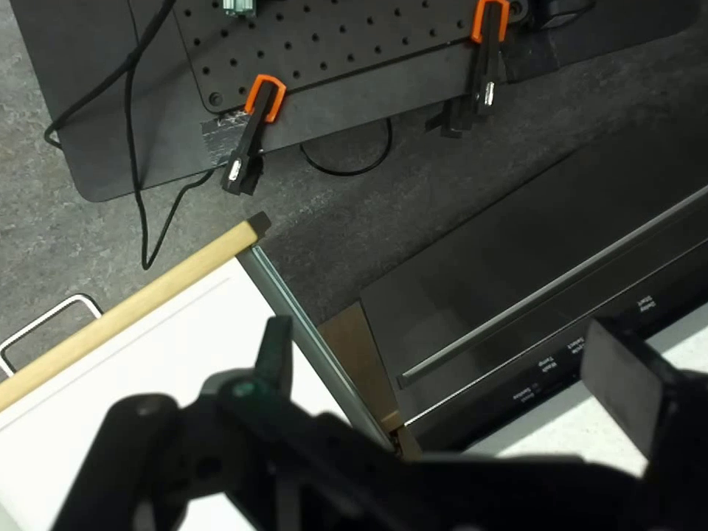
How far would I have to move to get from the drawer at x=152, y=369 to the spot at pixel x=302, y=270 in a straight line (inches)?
approx. 32.6 inches
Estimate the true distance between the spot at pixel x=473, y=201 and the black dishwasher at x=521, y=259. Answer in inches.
approx. 23.3 inches
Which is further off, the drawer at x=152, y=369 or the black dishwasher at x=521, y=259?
the black dishwasher
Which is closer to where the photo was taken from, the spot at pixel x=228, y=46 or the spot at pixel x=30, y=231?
the spot at pixel x=228, y=46
